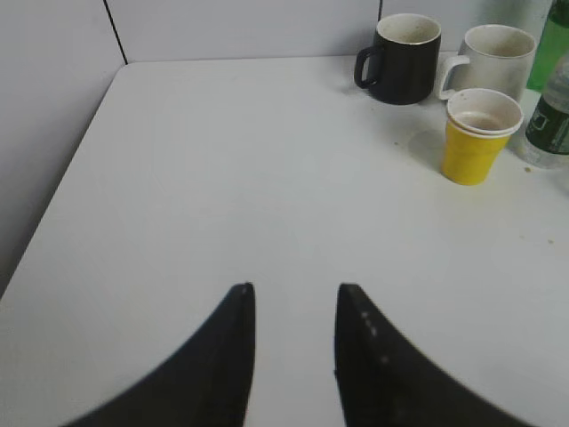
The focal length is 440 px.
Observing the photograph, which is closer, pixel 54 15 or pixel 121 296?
pixel 121 296

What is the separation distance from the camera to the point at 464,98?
0.47 metres

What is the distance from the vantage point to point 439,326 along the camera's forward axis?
0.37 metres

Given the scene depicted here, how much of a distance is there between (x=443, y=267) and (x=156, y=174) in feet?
1.08

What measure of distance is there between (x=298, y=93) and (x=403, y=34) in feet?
0.53

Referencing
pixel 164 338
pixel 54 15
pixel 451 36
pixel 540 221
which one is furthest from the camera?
pixel 451 36

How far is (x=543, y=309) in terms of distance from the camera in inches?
14.98

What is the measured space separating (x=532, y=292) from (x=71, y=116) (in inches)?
22.78

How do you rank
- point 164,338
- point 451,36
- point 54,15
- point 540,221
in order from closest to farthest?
point 164,338, point 540,221, point 54,15, point 451,36

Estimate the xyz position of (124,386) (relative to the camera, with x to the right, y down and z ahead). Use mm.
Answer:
(-126, 148, 347)

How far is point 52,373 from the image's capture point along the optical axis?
1.169 feet

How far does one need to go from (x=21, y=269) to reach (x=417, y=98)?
501 millimetres

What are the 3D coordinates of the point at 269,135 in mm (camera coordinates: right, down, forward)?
(-19, -80, 555)

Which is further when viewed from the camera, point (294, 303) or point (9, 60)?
point (9, 60)

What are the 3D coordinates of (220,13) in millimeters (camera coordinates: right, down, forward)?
(-93, -267, 636)

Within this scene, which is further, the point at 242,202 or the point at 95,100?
the point at 95,100

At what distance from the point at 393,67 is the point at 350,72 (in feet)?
0.34

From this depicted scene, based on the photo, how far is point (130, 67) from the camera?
677 millimetres

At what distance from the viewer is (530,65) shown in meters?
0.52

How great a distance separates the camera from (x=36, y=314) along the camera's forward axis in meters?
0.39

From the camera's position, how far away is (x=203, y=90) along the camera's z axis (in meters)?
0.63

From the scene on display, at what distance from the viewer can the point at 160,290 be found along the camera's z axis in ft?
1.33

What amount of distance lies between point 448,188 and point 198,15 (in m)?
0.42
